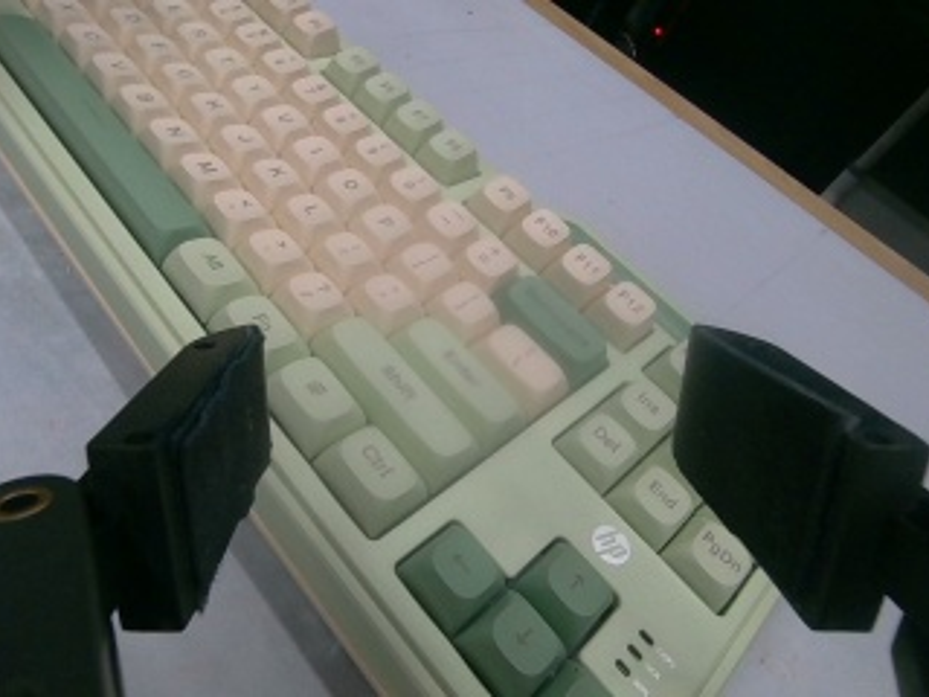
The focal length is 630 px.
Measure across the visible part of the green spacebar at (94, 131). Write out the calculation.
Physical size ≈ 1.8 cm
Endpoints: (70, 151), (115, 115)
Size in pixels = √((115 − 70)² + (151 − 115)²) = 58 px
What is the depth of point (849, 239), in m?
0.42
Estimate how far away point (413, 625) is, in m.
0.13
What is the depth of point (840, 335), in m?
0.31
